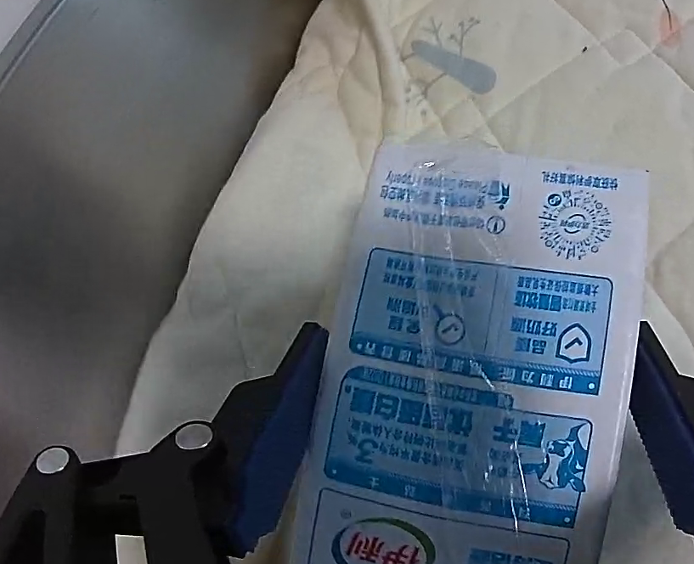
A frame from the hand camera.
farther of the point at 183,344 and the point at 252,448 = the point at 183,344
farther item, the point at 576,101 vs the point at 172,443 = the point at 576,101
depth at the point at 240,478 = 79 mm
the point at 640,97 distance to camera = 158 mm
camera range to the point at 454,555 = 93 mm
